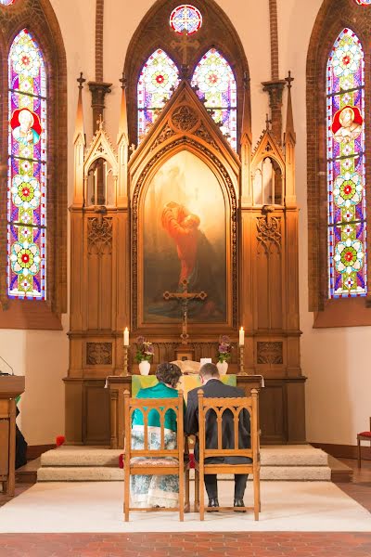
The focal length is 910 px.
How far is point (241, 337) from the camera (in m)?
14.703
